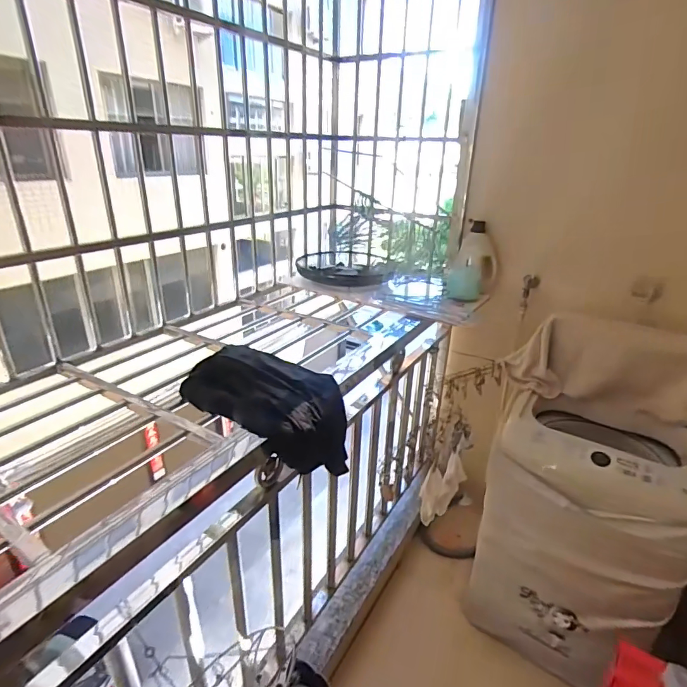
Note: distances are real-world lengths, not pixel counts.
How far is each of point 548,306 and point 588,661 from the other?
3.812 feet

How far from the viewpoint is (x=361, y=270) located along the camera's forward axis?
6.283 ft

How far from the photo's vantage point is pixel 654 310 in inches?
59.76

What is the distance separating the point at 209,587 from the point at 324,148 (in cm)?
170.9

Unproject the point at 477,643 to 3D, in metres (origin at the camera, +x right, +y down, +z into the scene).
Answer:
(0.470, 1.050, 1.506)

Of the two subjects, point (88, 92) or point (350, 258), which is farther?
point (350, 258)

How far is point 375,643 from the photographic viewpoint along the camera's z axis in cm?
153.2

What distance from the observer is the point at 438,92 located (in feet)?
5.497

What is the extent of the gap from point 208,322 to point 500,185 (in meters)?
1.222

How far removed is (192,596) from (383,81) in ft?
6.044

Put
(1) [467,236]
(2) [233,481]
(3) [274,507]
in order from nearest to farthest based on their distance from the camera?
1. (2) [233,481]
2. (3) [274,507]
3. (1) [467,236]

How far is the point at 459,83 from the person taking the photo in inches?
64.26

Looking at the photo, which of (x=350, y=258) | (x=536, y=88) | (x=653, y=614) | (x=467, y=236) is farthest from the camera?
(x=350, y=258)

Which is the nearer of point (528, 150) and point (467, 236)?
point (528, 150)

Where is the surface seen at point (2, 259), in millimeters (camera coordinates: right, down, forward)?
(-744, -184, 939)

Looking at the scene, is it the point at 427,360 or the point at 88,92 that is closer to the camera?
the point at 88,92

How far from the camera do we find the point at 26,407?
0.990 m

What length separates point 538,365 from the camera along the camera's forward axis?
1.506 metres

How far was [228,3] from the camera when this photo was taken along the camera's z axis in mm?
1346

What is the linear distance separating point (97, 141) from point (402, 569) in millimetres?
1851

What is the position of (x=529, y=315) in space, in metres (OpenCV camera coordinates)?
(0.725, -0.108, 1.682)

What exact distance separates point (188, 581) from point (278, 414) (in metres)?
0.351

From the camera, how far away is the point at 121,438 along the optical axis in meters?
0.916
